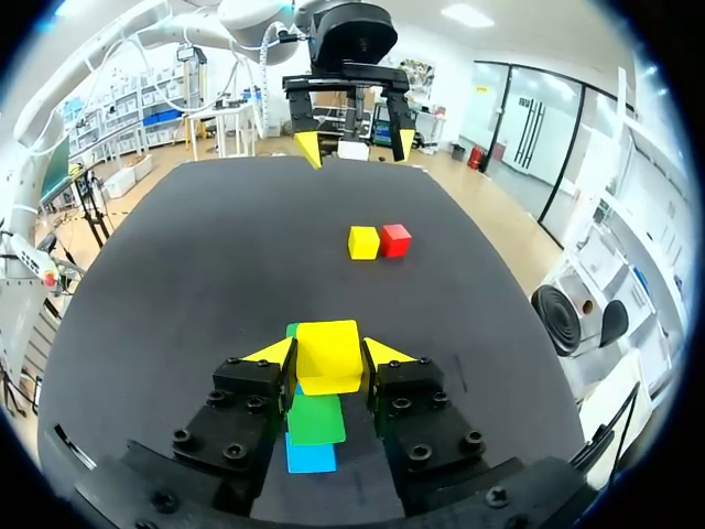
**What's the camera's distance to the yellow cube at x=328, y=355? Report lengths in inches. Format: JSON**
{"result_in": 3.8}

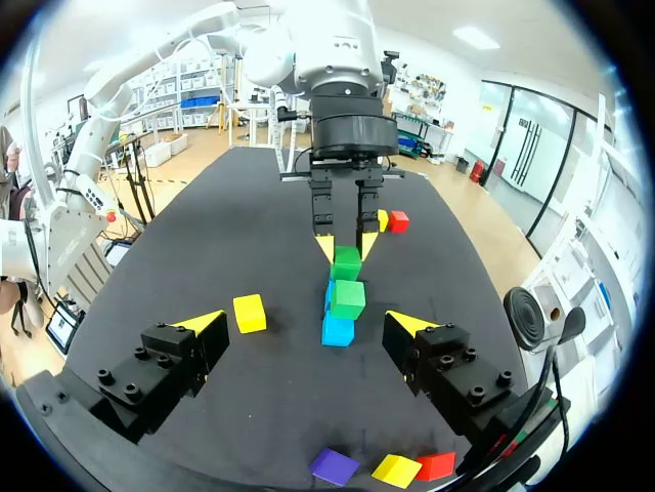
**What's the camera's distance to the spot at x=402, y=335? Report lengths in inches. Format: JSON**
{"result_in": 3.3}

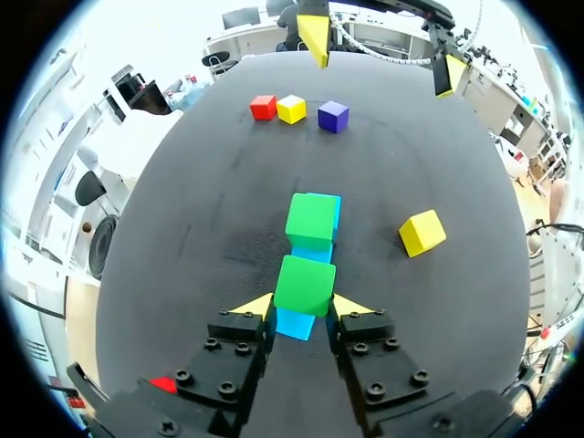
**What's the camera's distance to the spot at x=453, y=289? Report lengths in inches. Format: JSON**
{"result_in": 5.6}

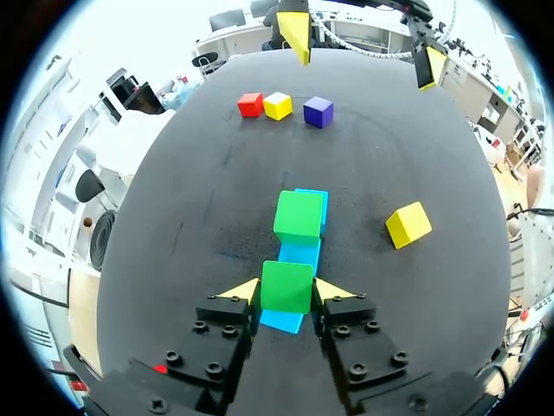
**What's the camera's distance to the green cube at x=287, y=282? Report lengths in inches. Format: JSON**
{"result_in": 4.1}

